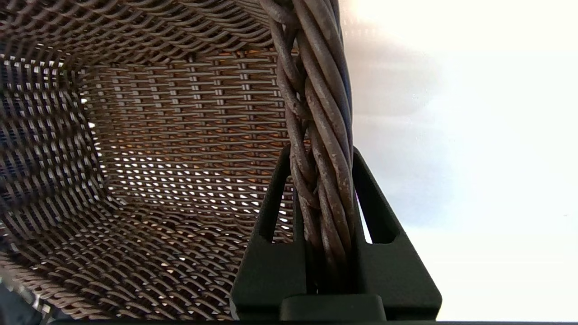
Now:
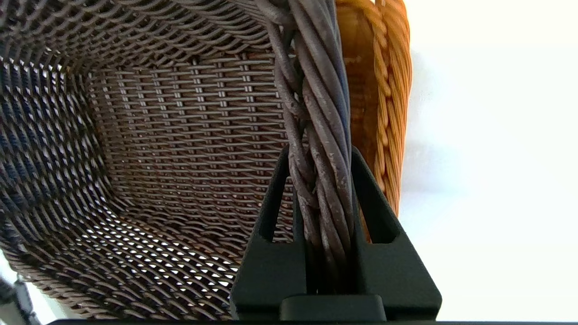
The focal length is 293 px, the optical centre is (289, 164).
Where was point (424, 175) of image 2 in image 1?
[362, 112]
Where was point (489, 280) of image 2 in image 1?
[409, 198]
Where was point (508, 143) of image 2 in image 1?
[422, 82]
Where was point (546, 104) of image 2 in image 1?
[447, 50]
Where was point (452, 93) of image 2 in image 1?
[382, 41]
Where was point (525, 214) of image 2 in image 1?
[434, 141]
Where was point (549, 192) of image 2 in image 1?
[450, 121]
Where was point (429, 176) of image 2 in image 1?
[366, 112]
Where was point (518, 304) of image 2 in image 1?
[429, 215]
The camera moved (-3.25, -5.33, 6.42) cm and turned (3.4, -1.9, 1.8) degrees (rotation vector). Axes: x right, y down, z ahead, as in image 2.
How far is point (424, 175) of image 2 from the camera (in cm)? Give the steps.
In image 1: (362, 112)
Lens distortion: small
Corrected for the turn = (362, 112) rotated by (-3.4, 1.9, -1.8) degrees = (370, 127)
Shift in x = 370 - 424 = -54 px
Pixels from centre = 370 - 289 = 81 px
Depth = (focal length · move right - pixels from centre · move ahead) / shift = (293 · (-3.25) - 81 · 6.42) / (-54) = (-952.25 - 520.02) / (-54) = -1472.27 / (-54) = 27.3 cm
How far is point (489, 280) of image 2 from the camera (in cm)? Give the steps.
In image 1: (409, 198)
Lens distortion: small
Corrected for the turn = (409, 198) rotated by (-3.4, 1.9, -1.8) degrees = (423, 212)
Shift in y = 212 - 280 = -68 px
Pixels from centre = 212 - 164 = 48 px
Depth = (focal length · move down - pixels from centre · move ahead) / shift = (293 · (-5.33) - 48 · 6.42) / (-68) = (-1561.69 - 308.16) / (-68) = -1869.85 / (-68) = 27.5 cm
